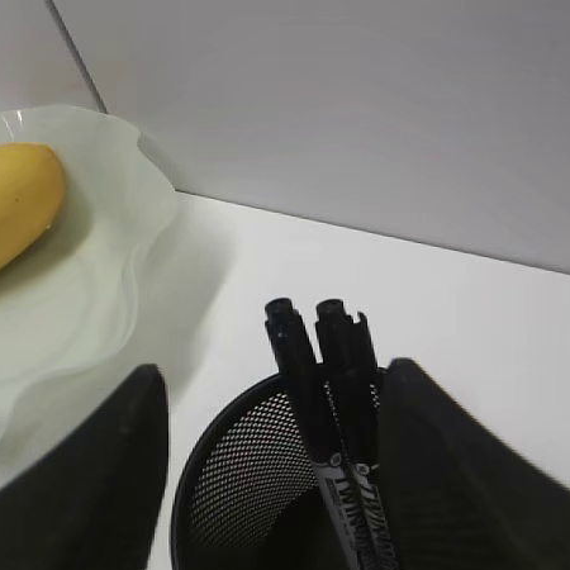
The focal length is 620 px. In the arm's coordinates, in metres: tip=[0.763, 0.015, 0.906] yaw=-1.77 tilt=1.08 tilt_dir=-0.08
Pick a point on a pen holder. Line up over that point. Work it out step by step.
Pen holder: pixel (255, 544)
Spot straight below the gripper: (345, 565)
Offset right in the image ≈ -0.027 m
Offset up in the image ≈ 0.003 m
Image right, in the arm's axes = (cos(yaw), sin(yaw)) = (cos(-1.77), sin(-1.77)) = (-0.198, -0.980)
Image up, in the arm's axes = (-sin(yaw), cos(yaw)) = (0.980, -0.198)
Move = offset right × image right + offset up × image up = -0.027 × (-0.198, -0.980) + 0.003 × (0.980, -0.198) = (0.008, 0.026) m
Target = tip + move = (0.763, 0.015) + (0.008, 0.026) = (0.771, 0.041) m
Distance to move = √(0.008² + 0.026²) = 0.027 m
Lined up before moving (within 0.02 m)? 0.027 ≥ 0.02, so no
